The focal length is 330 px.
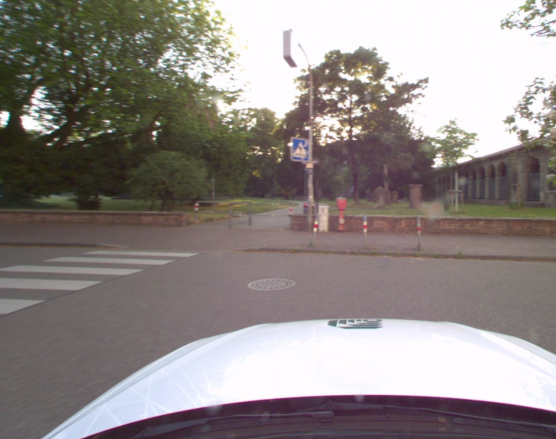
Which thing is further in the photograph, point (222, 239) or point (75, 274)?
point (222, 239)

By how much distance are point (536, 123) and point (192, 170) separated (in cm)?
1411

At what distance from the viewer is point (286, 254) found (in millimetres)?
9026

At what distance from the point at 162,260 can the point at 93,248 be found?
135 inches

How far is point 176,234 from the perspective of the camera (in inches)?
517

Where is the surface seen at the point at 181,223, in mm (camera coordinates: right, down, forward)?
(-3584, 128, 14307)

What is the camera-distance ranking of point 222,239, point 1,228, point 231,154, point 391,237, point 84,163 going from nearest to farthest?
1. point 391,237
2. point 222,239
3. point 1,228
4. point 84,163
5. point 231,154

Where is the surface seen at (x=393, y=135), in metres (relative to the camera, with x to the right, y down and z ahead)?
(10.84, -7.71, 29.12)

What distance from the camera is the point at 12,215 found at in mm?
16920

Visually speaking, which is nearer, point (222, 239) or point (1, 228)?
point (222, 239)

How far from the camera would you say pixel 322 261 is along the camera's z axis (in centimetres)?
792

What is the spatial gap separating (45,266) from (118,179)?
10434 millimetres

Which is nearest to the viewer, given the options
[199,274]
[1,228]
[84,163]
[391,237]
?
[199,274]

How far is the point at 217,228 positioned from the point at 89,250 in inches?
169

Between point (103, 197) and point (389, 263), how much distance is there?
53.0 ft

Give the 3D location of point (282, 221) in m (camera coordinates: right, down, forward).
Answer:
(0.37, 0.09, 16.45)

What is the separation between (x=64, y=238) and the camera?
1292 cm

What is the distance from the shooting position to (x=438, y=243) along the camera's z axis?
9462 millimetres

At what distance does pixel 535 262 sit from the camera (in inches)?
281

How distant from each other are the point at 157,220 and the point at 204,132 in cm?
902

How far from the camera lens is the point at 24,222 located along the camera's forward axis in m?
16.7

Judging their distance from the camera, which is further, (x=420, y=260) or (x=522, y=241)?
(x=522, y=241)

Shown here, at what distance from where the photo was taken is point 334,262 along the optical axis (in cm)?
782
